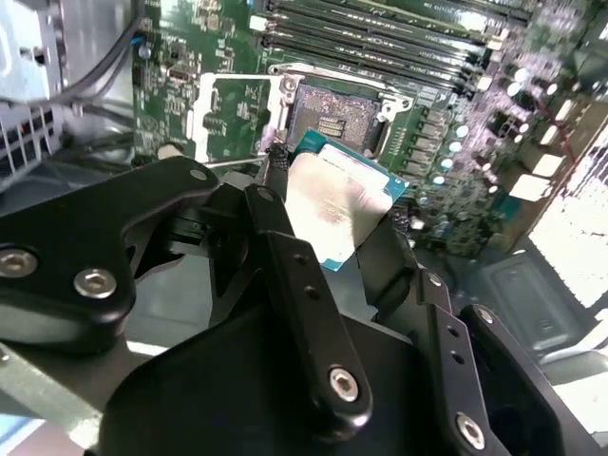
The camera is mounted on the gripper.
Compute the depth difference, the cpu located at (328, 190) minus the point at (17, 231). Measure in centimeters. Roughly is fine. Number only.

8

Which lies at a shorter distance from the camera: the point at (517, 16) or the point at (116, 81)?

point at (517, 16)

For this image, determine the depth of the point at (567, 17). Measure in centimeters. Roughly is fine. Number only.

23

